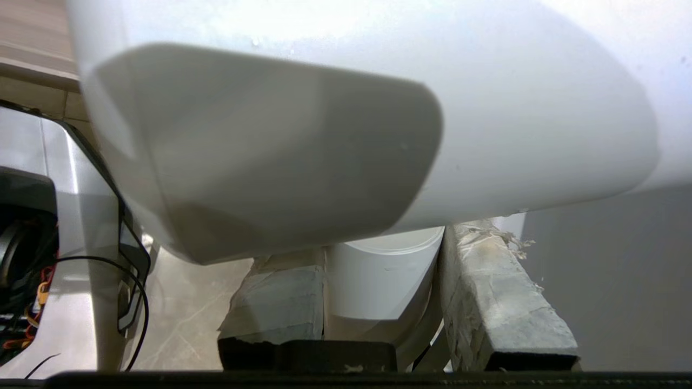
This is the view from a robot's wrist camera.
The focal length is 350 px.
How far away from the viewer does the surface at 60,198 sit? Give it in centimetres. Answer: 55.6 cm.
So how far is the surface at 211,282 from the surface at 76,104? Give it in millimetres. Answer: That's roughly 502 mm.
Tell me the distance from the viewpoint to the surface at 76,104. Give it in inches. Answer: Roughly 28.4 in from the viewpoint.
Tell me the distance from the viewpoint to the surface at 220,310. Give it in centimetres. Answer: It's roughly 92.2 cm from the lens.
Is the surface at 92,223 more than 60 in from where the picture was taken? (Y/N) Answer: N
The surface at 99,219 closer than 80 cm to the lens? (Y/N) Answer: Y
